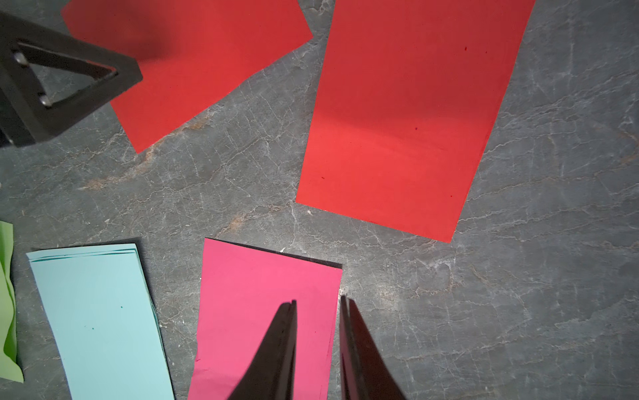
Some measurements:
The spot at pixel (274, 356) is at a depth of 66 mm.
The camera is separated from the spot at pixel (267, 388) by 56 mm.
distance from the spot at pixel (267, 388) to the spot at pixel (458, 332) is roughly 244 mm
